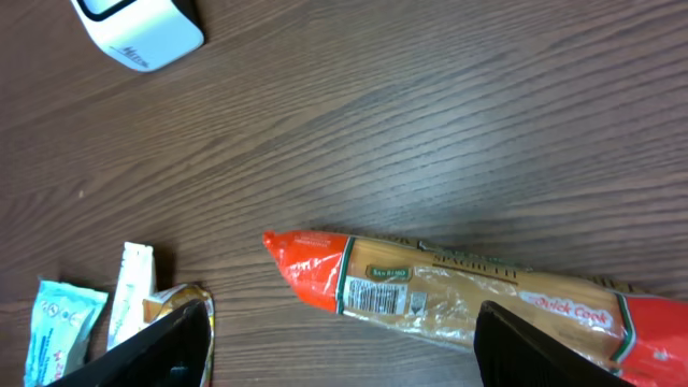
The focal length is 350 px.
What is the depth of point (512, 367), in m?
0.076
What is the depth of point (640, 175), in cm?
24.9
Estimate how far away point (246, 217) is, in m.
0.335
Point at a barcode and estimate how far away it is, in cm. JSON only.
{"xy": [373, 297], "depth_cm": 24.4}
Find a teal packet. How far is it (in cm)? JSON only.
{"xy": [68, 305], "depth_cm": 35.9}
